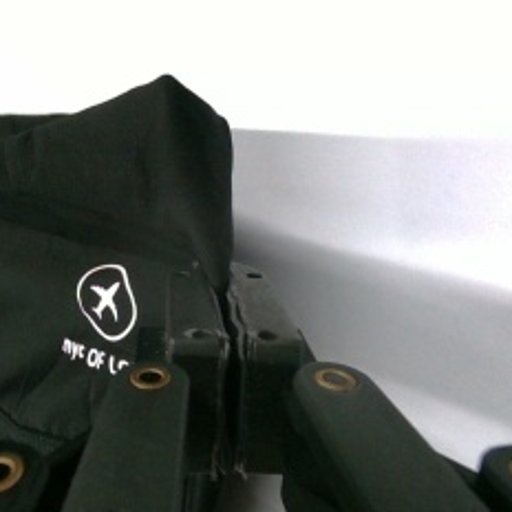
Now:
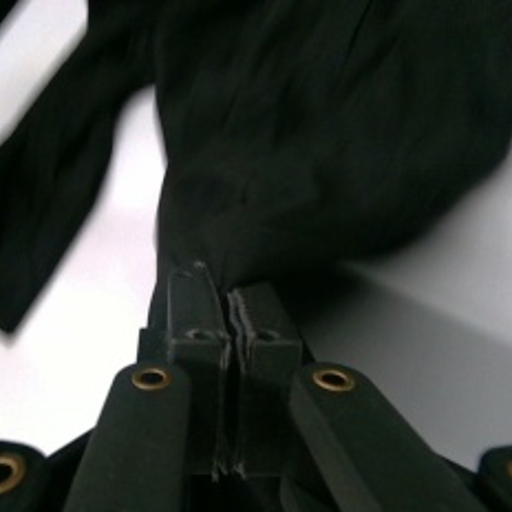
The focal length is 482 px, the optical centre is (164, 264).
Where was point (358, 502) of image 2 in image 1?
on the gripper
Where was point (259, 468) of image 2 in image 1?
on the gripper
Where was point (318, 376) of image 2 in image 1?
on the gripper
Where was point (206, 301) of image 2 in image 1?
on the gripper
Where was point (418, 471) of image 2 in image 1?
on the gripper
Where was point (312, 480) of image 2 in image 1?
on the gripper
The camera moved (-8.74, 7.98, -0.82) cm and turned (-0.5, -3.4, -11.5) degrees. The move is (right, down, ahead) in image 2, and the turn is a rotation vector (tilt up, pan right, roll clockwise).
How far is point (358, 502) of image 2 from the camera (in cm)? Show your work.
In image 1: it moves with the camera, so can't triangulate
Depth ~ 4.7 cm
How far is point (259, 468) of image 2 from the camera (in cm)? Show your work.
In image 1: it moves with the camera, so can't triangulate
Depth ~ 7.7 cm
